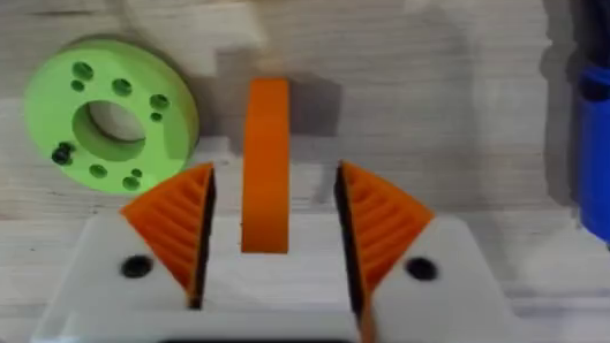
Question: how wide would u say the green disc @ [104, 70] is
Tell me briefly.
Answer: Something like 8.4 cm.

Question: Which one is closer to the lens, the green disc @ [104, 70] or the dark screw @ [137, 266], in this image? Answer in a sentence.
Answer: It looks like the dark screw is nearer.

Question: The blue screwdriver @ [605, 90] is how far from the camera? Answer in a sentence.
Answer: That's 18.7 cm.

